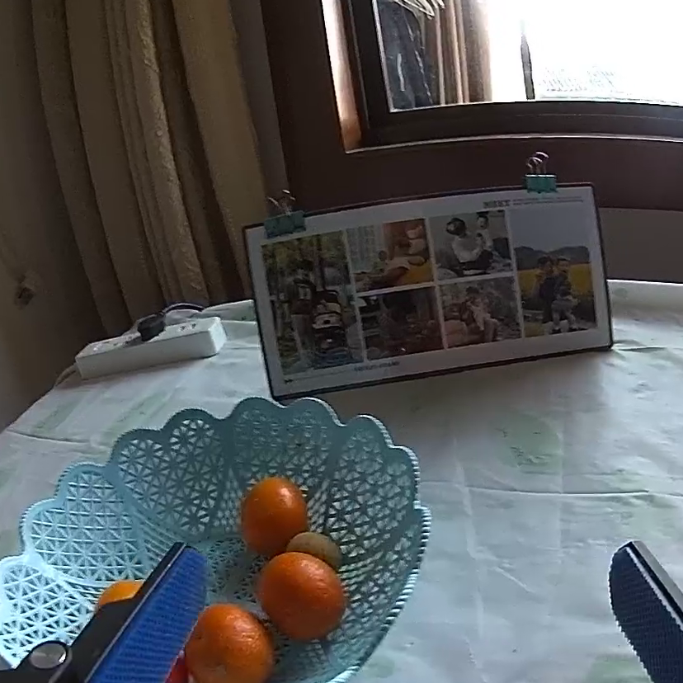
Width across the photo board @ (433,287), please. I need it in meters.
Roughly 0.139 m
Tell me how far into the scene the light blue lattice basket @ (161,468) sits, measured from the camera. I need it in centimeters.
Roughly 28.2 cm
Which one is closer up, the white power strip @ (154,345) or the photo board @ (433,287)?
The photo board
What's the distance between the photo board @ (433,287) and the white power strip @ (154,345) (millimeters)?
Roughly 313 mm
